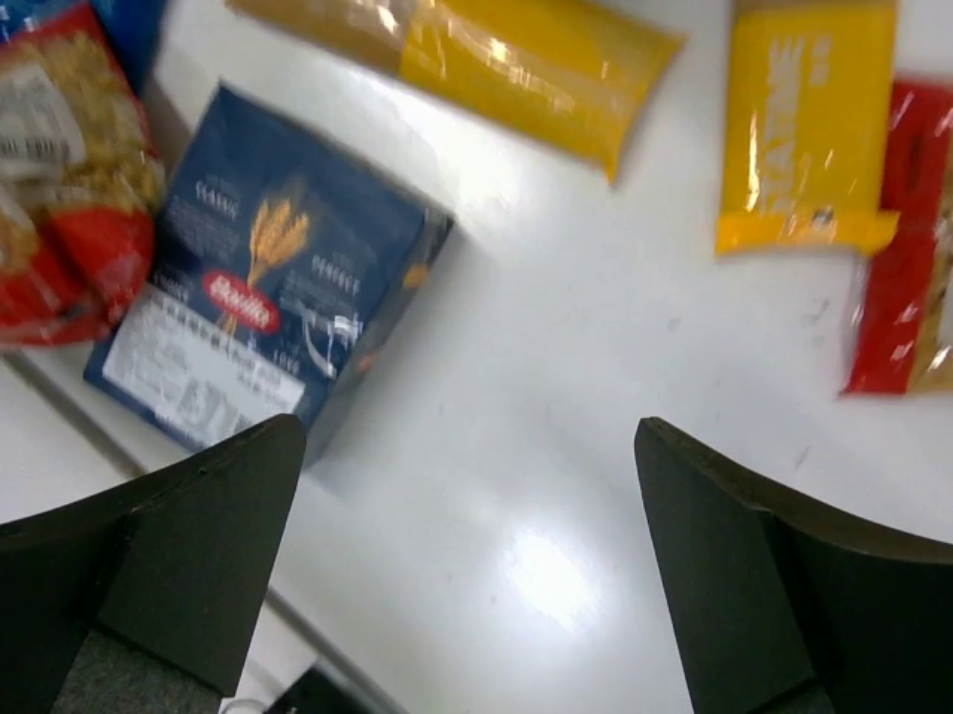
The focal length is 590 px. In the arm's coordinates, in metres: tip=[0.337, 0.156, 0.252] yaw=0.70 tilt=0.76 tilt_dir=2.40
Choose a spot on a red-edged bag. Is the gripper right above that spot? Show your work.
Red-edged bag: at (81, 170)
Spot straight below the gripper: (529, 338)
Error right in the picture: about -0.227 m
Error up in the picture: about 0.095 m
Picture right, in the arm's axes = (cos(yaw), sin(yaw)) = (cos(0.70), sin(0.70)) = (0.765, 0.644)
Picture up, in the arm's axes = (-sin(yaw), cos(yaw)) = (-0.644, 0.765)
Move = error right * picture right + error up * picture up = -0.227 * (0.765, 0.644) + 0.095 * (-0.644, 0.765) = (-0.235, -0.074) m
Goal = tip + move = (0.337, 0.156) + (-0.235, -0.074) = (0.102, 0.082) m
Length of the move = sqrt((-0.235)^2 + (-0.074)^2) = 0.246 m
Lined up (within 0.02 m)? 0.246 >= 0.02, so no
